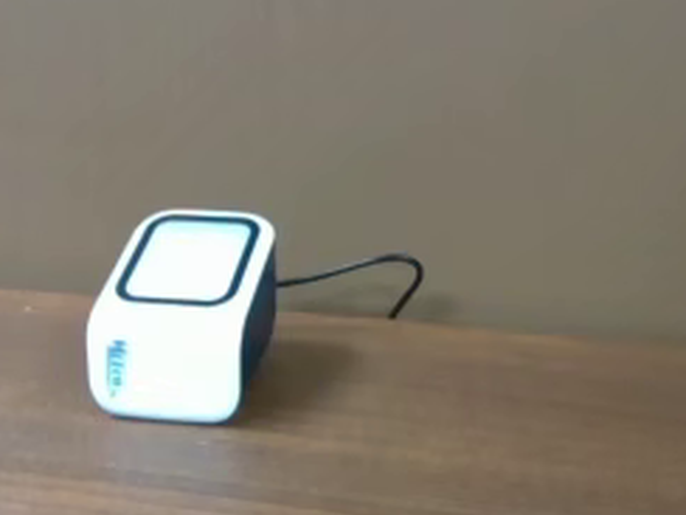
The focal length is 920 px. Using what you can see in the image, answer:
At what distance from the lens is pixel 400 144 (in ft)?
2.051

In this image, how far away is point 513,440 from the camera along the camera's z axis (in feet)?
1.630

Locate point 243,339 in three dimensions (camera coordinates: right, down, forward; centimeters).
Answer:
(-5.5, 4.6, 51.3)

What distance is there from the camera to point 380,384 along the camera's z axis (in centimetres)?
56.3

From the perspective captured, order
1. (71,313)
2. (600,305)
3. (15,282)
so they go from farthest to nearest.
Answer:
(15,282) > (71,313) > (600,305)

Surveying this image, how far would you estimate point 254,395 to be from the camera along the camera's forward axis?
1.807 ft

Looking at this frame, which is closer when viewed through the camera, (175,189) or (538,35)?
(538,35)

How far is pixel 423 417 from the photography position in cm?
52.3

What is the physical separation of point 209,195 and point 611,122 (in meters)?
0.285

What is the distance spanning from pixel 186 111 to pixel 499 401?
11.78 inches

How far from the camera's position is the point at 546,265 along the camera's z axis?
627 mm

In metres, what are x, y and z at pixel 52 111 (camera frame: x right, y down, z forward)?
(-0.208, -0.103, 0.682)

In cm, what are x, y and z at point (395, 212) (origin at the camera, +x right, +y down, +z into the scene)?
(3.7, -3.0, 64.3)

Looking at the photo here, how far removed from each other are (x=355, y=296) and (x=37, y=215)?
25.2 centimetres

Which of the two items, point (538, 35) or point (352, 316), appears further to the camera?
point (352, 316)

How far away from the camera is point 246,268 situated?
0.544 meters

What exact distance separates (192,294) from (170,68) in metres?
0.196

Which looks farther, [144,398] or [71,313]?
[71,313]

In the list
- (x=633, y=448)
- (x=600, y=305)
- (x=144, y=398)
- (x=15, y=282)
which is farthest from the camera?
(x=15, y=282)

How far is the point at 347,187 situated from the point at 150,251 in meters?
0.152

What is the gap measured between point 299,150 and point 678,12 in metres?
0.261

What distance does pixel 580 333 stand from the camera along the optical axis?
25.10 inches

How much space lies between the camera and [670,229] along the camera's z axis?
1.960ft
